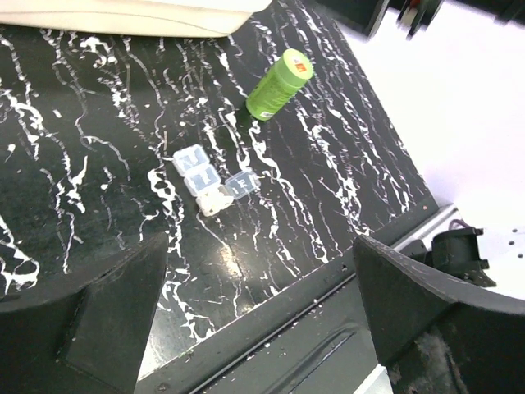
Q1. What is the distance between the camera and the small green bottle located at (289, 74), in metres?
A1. Roughly 0.422 metres from the viewpoint.

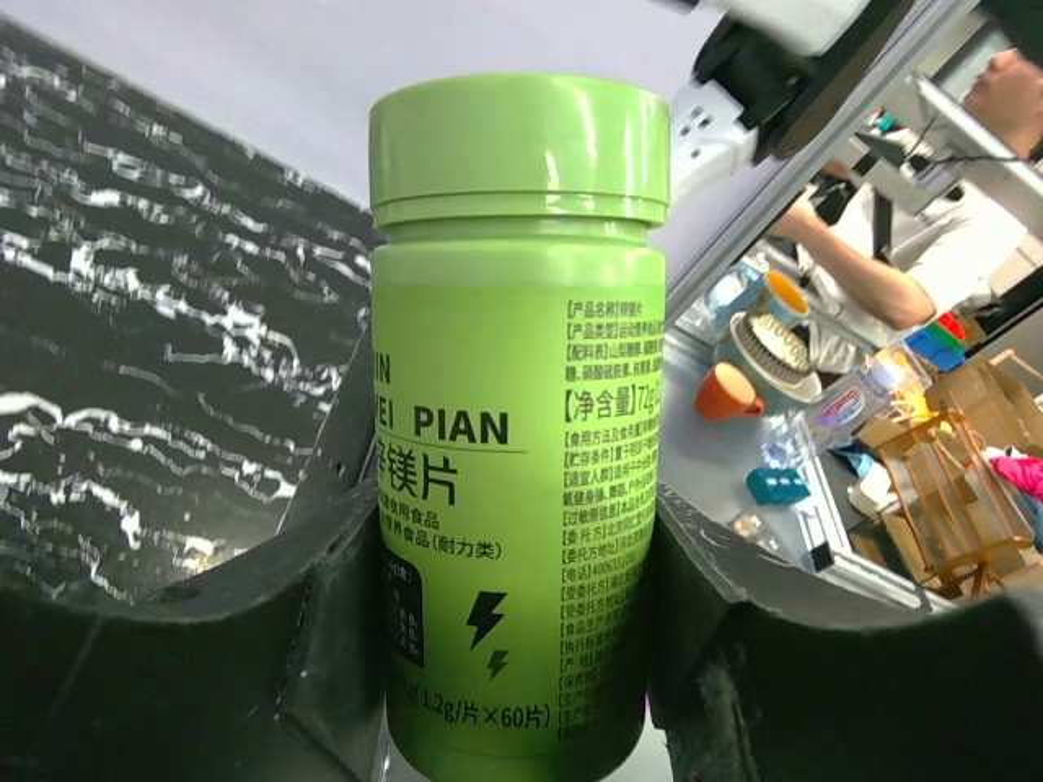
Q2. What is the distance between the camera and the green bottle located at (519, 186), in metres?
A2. Roughly 0.083 metres from the viewpoint.

